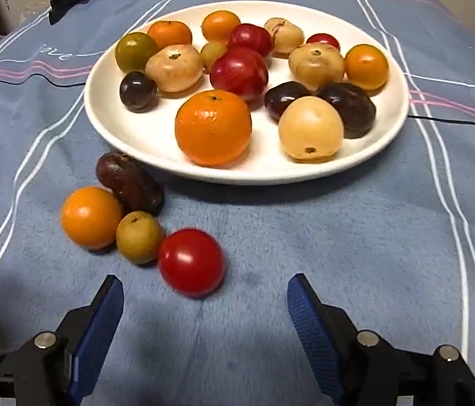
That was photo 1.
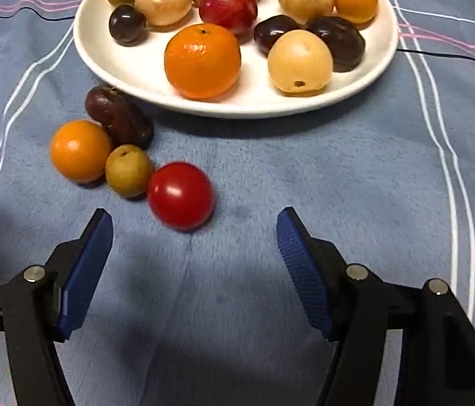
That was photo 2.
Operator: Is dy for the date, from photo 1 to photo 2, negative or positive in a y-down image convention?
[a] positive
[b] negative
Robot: b
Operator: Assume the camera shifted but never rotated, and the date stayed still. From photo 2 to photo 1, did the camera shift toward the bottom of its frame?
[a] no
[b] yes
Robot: a
